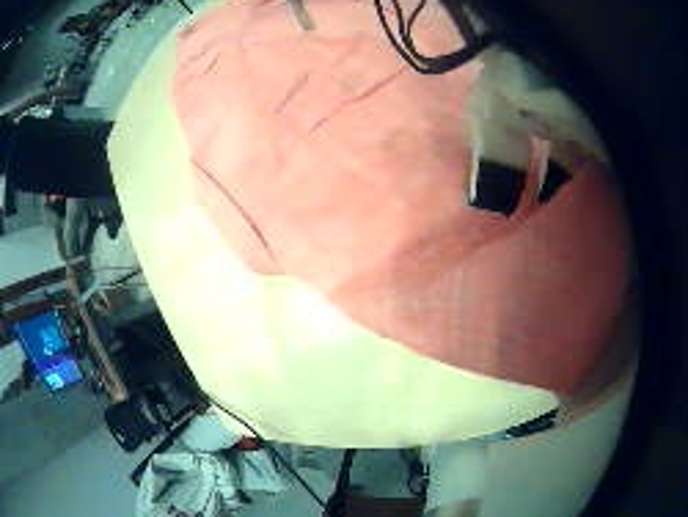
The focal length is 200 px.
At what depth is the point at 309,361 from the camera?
0.704ft

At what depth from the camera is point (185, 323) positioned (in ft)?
0.86

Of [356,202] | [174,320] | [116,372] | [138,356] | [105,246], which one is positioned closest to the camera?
[356,202]

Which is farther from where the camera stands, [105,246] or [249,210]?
[105,246]

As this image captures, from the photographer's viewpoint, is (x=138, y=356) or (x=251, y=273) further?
(x=138, y=356)

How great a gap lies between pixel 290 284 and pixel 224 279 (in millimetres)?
95

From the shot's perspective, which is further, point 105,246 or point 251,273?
point 105,246

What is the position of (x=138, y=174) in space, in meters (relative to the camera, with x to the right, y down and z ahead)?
(-0.335, -0.180, 0.241)

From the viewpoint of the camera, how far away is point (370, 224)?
167 mm

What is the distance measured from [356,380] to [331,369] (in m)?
0.03

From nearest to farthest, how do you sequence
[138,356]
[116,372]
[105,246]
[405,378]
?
[405,378]
[116,372]
[138,356]
[105,246]

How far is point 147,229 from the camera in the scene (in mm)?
253

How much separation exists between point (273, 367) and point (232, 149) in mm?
269

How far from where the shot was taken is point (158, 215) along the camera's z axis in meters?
0.24

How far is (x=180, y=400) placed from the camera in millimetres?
1240

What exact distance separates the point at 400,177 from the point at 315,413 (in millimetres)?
280

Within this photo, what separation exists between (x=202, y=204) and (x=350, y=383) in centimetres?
28.1

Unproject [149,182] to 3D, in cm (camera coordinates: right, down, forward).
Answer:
(-29.5, -14.9, 23.6)

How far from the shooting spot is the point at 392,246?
16.4cm

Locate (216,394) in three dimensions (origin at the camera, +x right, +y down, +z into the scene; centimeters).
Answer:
(-22.7, 25.4, 27.5)

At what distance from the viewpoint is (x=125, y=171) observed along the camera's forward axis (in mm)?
251

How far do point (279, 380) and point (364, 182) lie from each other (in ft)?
0.81

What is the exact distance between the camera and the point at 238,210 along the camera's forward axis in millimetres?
207
